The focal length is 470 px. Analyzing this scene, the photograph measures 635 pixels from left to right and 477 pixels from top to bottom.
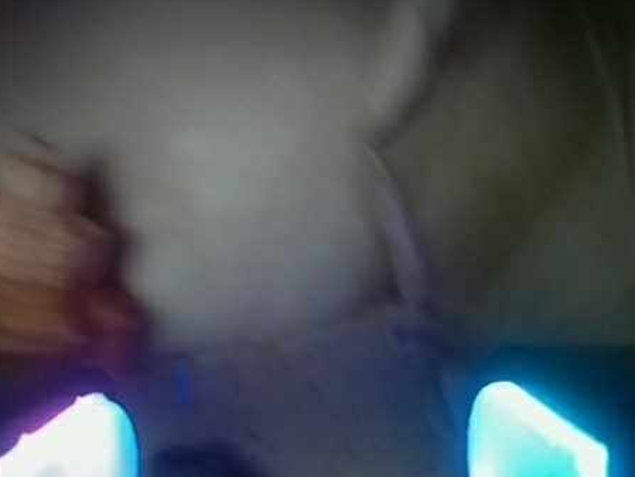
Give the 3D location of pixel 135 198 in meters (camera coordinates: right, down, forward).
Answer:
(-0.034, -0.007, 0.085)

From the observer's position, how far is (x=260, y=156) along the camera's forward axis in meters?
0.086

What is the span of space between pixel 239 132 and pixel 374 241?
33mm

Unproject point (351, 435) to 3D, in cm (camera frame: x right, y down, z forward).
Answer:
(0.7, 3.9, 9.3)

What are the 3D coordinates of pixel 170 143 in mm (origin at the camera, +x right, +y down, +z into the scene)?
(-27, -18, 84)

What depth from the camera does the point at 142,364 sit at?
87 millimetres

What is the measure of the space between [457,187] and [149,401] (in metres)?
0.072

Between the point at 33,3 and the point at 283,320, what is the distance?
0.244 feet

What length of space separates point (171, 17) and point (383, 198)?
0.167 feet

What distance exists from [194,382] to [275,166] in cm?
4.4

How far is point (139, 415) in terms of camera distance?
88mm

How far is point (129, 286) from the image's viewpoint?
86mm

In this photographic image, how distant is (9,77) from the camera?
0.259ft

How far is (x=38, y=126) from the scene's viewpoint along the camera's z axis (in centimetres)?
8.1

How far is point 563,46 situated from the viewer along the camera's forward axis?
0.288 feet

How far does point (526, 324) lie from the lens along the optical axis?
93 millimetres

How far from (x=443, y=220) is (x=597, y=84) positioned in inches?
1.57

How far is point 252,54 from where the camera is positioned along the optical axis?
83 mm
